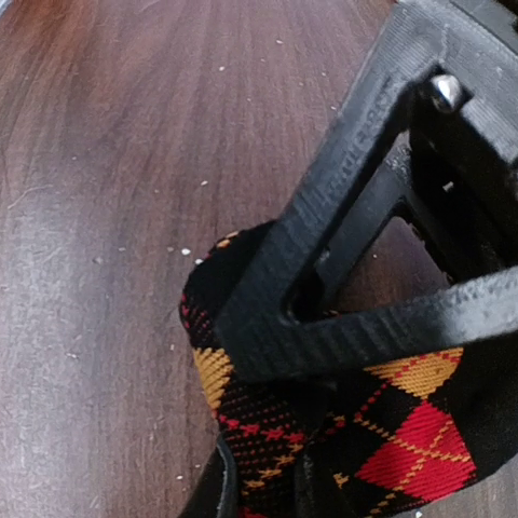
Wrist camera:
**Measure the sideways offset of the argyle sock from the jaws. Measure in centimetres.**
right by 5.2 cm

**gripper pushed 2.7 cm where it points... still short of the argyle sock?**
nope

